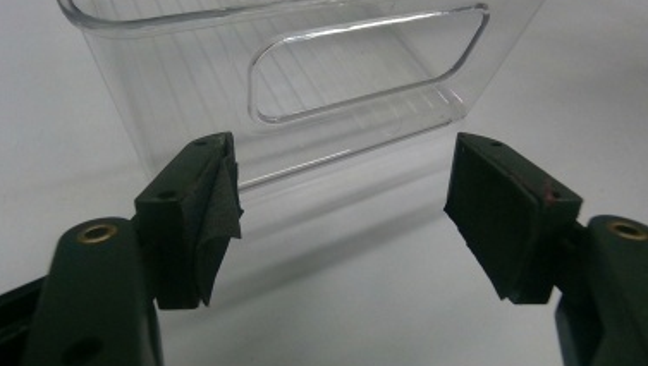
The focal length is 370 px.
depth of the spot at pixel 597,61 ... 9.7in
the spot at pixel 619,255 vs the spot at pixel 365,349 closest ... the spot at pixel 619,255
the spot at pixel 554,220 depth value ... 2.8in
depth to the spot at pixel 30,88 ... 6.1in
